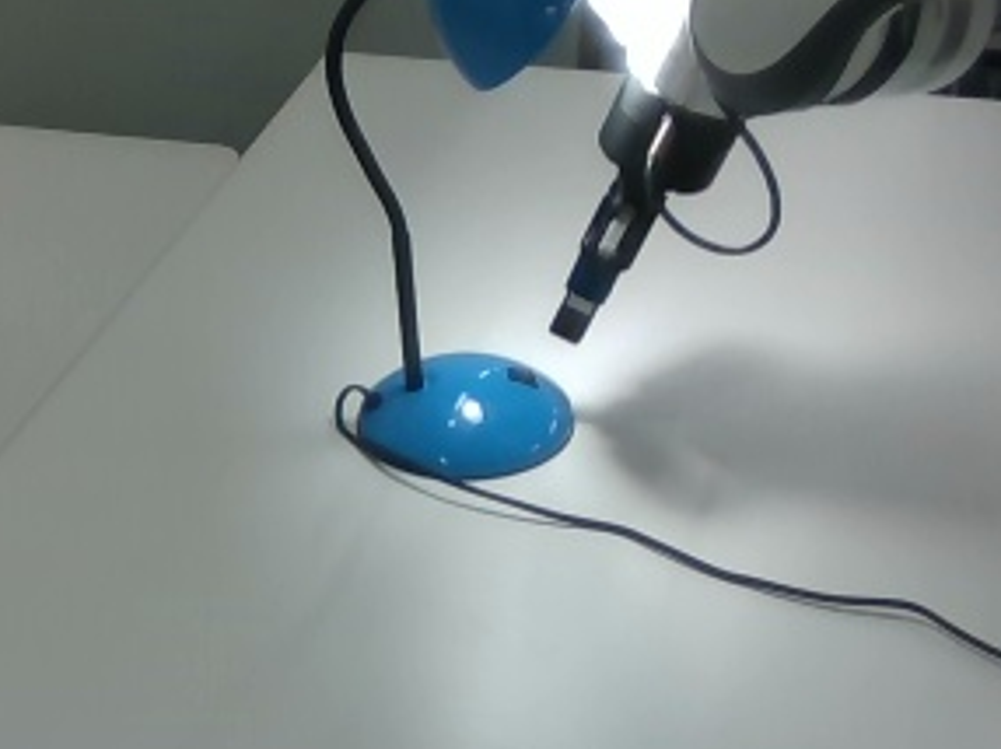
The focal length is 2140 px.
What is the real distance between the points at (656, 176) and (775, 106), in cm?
16.7
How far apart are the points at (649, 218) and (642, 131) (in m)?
0.063
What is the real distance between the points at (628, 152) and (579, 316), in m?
0.123
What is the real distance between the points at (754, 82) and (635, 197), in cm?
18.9
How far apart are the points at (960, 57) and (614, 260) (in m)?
0.224
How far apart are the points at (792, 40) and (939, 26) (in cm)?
10.0
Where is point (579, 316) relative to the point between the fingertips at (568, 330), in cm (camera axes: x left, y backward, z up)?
-0.3, 2.3, 0.5
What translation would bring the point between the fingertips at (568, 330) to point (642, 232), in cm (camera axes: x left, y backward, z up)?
-3.2, 7.4, 4.9
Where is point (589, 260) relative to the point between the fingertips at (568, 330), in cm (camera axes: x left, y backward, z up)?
0.4, 9.3, 2.8
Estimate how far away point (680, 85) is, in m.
1.206
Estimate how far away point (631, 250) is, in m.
1.298
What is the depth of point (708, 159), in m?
1.244
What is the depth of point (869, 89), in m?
1.100
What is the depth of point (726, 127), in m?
1.237
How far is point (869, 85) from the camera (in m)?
1.094
